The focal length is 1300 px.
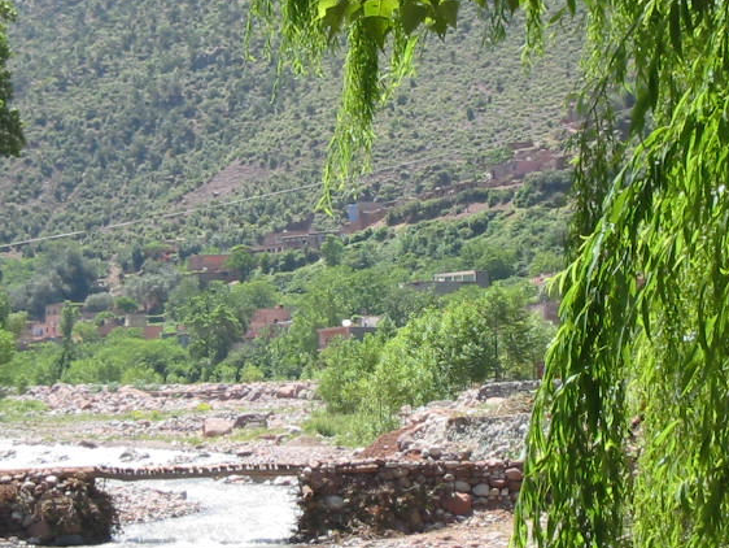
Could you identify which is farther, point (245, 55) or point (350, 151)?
point (245, 55)

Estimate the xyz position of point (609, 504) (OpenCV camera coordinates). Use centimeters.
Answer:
(61, 58, 326)

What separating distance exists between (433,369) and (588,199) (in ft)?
120

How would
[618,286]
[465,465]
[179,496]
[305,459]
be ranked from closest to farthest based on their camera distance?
[618,286], [465,465], [179,496], [305,459]

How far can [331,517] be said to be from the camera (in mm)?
18326

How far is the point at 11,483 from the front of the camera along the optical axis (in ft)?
62.2

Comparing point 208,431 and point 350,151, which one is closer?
point 350,151

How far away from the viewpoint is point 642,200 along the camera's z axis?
10.0 ft

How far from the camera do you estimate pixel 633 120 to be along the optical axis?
3.44m

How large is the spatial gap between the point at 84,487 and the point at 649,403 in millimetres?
16498

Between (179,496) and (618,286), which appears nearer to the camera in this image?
(618,286)

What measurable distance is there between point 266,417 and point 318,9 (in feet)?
169

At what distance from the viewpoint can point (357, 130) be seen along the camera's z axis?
14.8ft

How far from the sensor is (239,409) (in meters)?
64.3

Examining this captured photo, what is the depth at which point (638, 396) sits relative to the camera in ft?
12.7

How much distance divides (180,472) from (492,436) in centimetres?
573

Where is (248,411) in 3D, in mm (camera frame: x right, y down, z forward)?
(-5635, 6643, 62895)

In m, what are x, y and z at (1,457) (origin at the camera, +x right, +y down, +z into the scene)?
(-10.13, 5.13, 36.12)

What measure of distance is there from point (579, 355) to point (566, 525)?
0.43 m

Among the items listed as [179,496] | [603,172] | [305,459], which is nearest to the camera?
[603,172]

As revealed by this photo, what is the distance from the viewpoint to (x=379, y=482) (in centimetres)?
1812

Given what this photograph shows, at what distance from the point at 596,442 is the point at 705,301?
17.1 inches

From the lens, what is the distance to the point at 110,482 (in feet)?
88.5
